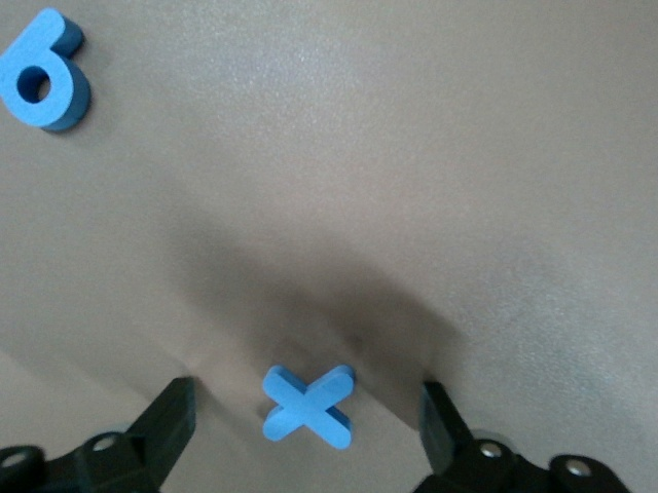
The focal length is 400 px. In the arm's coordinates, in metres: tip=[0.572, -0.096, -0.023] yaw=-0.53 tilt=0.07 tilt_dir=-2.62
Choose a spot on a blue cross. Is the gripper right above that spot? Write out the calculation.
Blue cross: pixel (308, 405)
Where the gripper would land: (307, 401)
Offset right in the image: about 0.003 m
Offset up in the image: about 0.012 m
Image right, in the arm's axes = (cos(yaw), sin(yaw)) = (cos(-0.53), sin(-0.53)) = (0.863, -0.506)
Image up, in the arm's axes = (-sin(yaw), cos(yaw)) = (0.506, 0.863)
Move = offset right * image right + offset up * image up = 0.003 * (0.863, -0.506) + 0.012 * (0.506, 0.863) = (0.009, 0.009) m
Goal = tip + move = (0.572, -0.096) + (0.009, 0.009) = (0.581, -0.087) m
Length of the move = sqrt(0.009^2 + 0.009^2) = 0.013 m
Lined up (within 0.02 m)? 0.013 < 0.02, so yes
